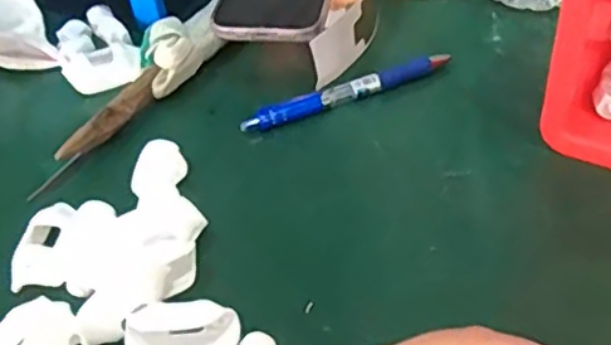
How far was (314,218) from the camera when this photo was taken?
1.331 ft

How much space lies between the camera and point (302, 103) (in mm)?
459

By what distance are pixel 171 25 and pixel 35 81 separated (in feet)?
0.377

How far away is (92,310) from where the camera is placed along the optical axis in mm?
344

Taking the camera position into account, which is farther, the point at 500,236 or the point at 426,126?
the point at 426,126

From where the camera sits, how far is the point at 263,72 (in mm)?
498

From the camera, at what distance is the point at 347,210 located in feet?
1.331

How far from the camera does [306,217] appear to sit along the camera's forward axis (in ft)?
1.332

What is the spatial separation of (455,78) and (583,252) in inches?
6.44

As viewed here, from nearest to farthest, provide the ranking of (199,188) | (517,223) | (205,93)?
(517,223) → (199,188) → (205,93)

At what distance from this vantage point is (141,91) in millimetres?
471

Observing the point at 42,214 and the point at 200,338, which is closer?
the point at 200,338

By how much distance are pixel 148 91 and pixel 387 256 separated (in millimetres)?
200

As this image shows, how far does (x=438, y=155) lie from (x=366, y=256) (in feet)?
0.283

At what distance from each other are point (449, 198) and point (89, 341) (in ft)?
0.659

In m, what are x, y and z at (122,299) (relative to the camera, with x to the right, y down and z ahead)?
(-0.086, 0.060, 0.347)

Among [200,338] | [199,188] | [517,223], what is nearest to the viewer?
[200,338]

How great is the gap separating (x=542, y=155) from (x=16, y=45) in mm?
366

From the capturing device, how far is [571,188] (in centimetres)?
39.5

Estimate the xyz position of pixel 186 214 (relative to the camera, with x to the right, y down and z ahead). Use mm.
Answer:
(-63, 22, 384)

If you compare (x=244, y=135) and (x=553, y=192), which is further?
(x=244, y=135)

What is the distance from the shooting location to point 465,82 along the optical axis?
477mm

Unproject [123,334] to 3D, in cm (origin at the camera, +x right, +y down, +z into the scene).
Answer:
(-8.6, 7.6, 34.7)
